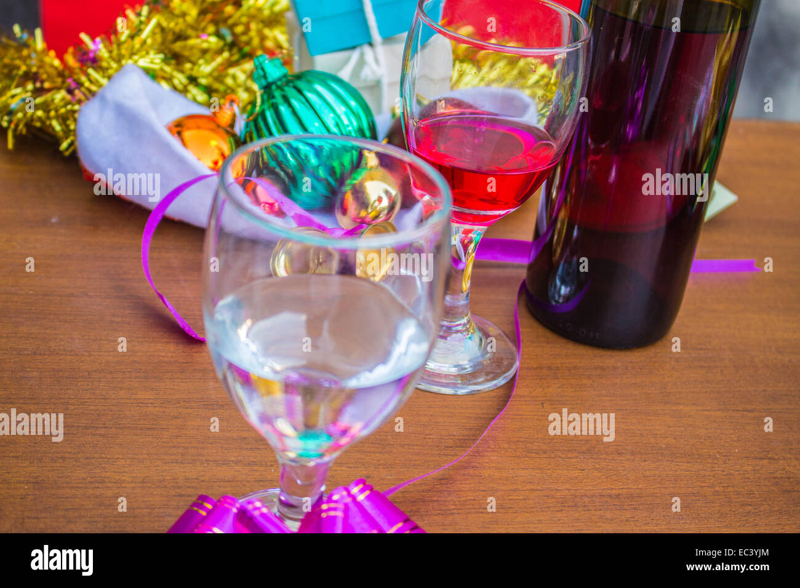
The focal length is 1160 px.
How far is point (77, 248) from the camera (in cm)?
57.1
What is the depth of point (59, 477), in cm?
44.2
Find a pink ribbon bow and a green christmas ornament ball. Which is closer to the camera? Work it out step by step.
Pink ribbon bow: at (319, 520), depth ~ 40.8 cm
Green christmas ornament ball: at (306, 117), depth ~ 59.8 cm
Comparison: 40.8 < 59.8
Answer: pink ribbon bow
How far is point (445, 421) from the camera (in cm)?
49.3
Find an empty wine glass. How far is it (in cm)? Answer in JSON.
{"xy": [322, 294], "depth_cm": 37.6}
